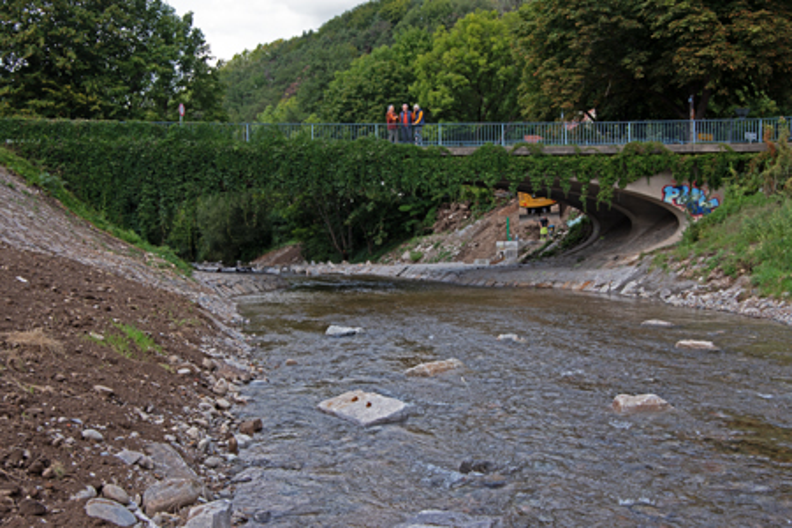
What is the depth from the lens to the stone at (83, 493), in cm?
455.7
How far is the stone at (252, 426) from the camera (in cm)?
748.0
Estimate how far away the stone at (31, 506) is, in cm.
411.3
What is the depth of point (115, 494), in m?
4.707
